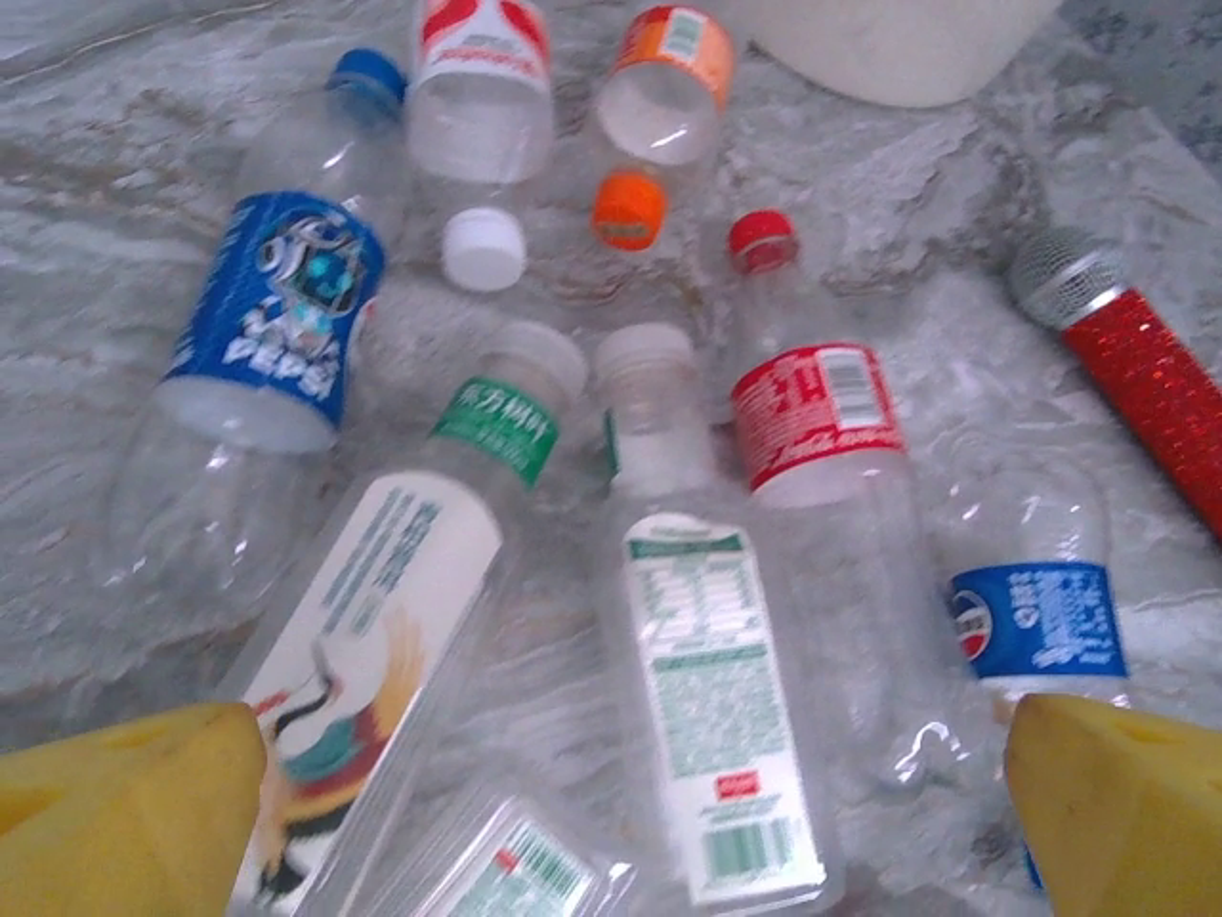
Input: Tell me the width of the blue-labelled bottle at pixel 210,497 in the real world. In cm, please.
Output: 5.0 cm
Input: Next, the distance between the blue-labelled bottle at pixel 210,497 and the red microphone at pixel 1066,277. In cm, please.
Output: 38.0 cm
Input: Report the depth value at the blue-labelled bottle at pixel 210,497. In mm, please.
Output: 227 mm
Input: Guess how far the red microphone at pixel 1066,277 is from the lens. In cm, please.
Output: 36.1 cm
